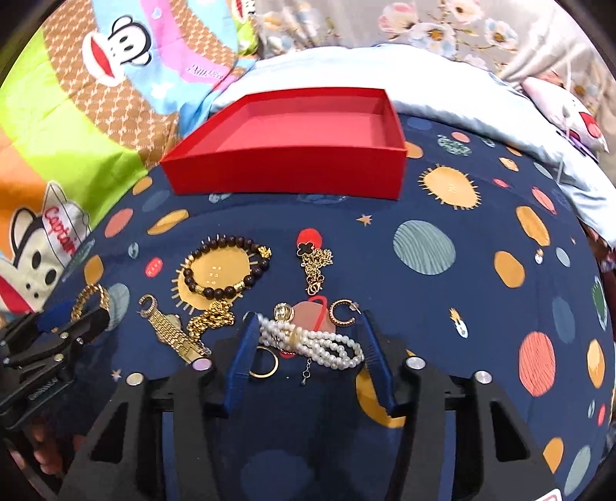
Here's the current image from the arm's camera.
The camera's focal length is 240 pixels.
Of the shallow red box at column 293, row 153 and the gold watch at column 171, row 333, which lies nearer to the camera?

gold watch

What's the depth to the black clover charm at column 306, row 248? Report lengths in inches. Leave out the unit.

6.8

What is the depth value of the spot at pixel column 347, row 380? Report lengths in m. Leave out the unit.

0.119

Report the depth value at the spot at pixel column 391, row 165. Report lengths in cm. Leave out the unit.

16.7

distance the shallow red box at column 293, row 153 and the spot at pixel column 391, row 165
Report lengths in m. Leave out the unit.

0.078

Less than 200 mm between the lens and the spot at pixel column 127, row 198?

No

